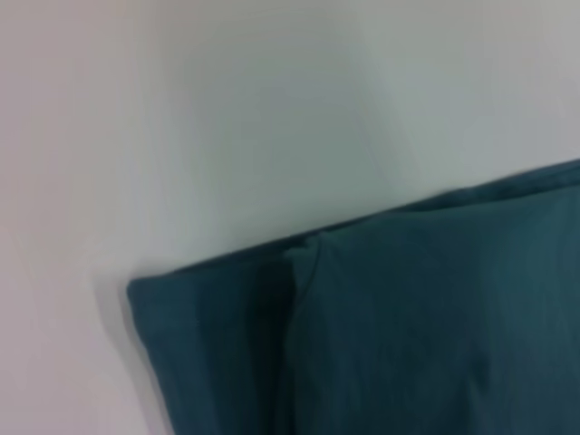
Give me the depth of the shirt at pixel [390, 326]. A rough figure will do.
218 mm
Give me the range from the camera to pixel [267, 178]. A rough figure will do.
246 mm
Report the depth value at pixel [89, 386]. A rough figure will do.
185 mm
I want to know how far pixel [550, 343] is from the camera. A rough figure will do.
267 mm
Compare pixel [421, 327] with pixel [403, 202]: which one is closer to the camera?
pixel [421, 327]
Range to pixel [445, 130]? A rough figure will do.
307 mm
